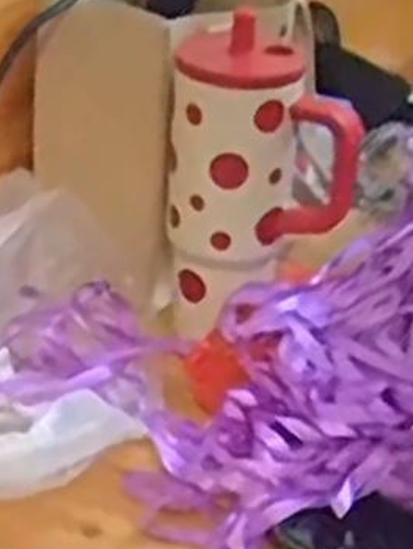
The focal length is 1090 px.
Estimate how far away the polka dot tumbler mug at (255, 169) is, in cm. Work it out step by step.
Endpoints: (235, 11), (216, 320)
True span ≈ 21.5 cm
Apparent span = √((235 − 216)² + (320 − 11)²) = 310 px
Distance from the camera = focal length × true span ÷ apparent span = 1090 × 21.5 ÷ 310 = 75.6 cm
